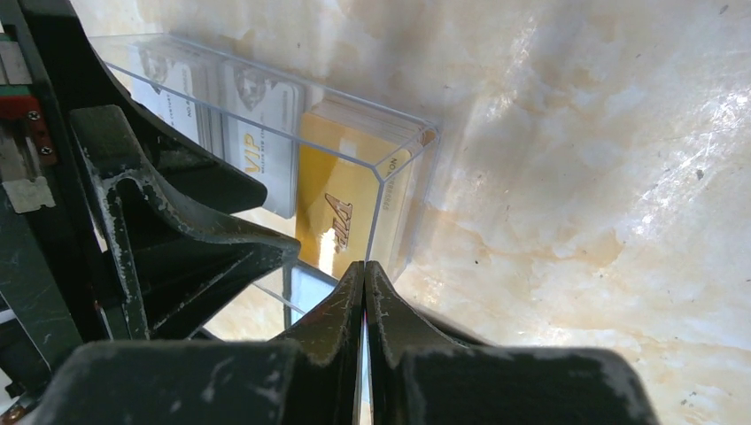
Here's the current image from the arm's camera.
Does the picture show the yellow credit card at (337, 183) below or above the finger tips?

In the picture, the yellow credit card at (337, 183) is above the finger tips.

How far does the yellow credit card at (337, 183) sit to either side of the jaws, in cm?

1.3 centimetres left, approximately.

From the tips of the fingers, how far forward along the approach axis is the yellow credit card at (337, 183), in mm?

Approx. 45 millimetres.

